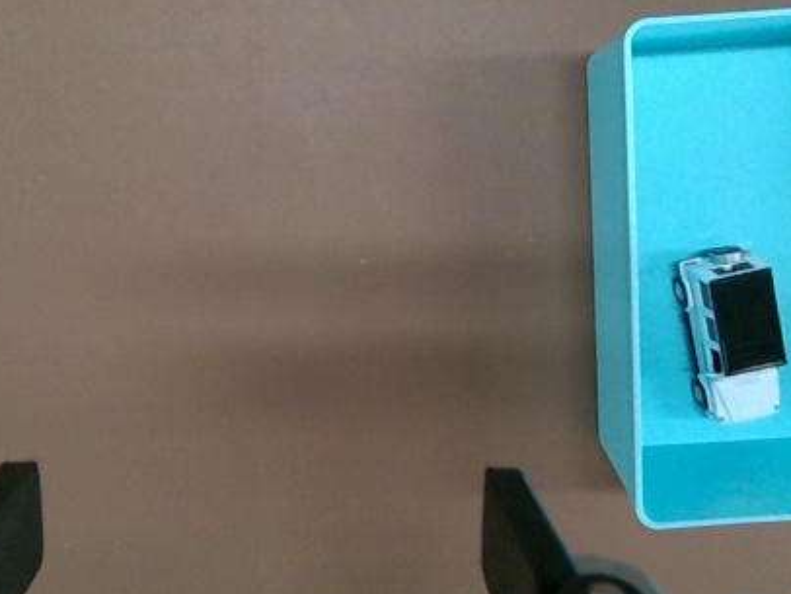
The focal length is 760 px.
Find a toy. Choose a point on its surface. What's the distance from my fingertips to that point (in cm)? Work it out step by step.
Where the fingertips would meet: pixel (268, 487), depth ≈ 16.4 cm
Toy: pixel (723, 287), depth ≈ 50.3 cm
Forward = object depth − fingertip depth = 50.3 − 16.4 = 33.9 cm
Right of the fingertips ≈ 28.3 cm
Down from the fingertips ≈ -1.0 cm
Straight-line distance = √(forward² + right² + down²) = √(33.9² + 28.3² + (-1.0)²) = 44.2 cm
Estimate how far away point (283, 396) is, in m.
0.576
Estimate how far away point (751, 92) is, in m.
0.538
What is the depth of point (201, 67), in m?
0.551
